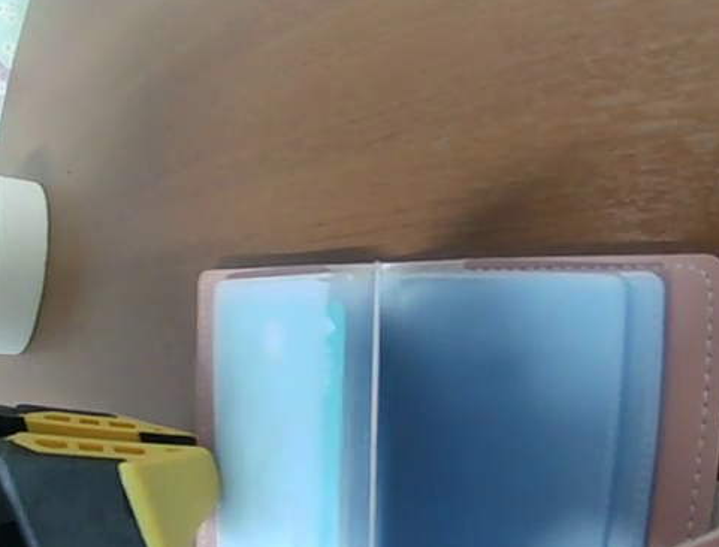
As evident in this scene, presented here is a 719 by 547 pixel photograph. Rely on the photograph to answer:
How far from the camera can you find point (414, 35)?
0.160 metres

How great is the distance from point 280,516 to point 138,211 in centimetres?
15.1

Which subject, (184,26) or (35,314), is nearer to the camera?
(184,26)

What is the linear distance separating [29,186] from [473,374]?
338 mm

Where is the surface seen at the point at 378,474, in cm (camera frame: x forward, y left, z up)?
(14.4, -0.4, -4.7)

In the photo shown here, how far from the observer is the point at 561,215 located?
0.127 m

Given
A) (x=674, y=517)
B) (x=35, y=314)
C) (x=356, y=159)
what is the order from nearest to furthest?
(x=674, y=517) < (x=356, y=159) < (x=35, y=314)

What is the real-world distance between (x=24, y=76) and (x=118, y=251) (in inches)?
12.28

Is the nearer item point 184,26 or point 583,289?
point 583,289

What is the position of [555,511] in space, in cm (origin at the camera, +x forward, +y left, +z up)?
(11.3, -3.8, -4.6)

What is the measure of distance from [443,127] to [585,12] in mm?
45

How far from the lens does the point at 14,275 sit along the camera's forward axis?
331 millimetres

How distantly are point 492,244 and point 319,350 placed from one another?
0.052 m

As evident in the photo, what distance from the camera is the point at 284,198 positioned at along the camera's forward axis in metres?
0.190

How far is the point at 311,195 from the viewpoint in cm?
18.1

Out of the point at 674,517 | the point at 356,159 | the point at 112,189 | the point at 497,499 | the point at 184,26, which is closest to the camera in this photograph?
the point at 674,517

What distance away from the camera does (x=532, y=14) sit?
0.445 ft

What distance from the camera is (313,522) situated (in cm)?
15.7

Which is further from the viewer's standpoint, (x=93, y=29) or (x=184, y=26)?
(x=93, y=29)

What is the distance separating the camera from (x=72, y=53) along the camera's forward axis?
36.9 centimetres

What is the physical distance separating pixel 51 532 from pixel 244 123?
0.143 meters

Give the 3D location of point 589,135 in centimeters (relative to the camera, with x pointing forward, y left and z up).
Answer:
(12.3, -4.8, 2.9)

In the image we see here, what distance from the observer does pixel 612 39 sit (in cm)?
12.1
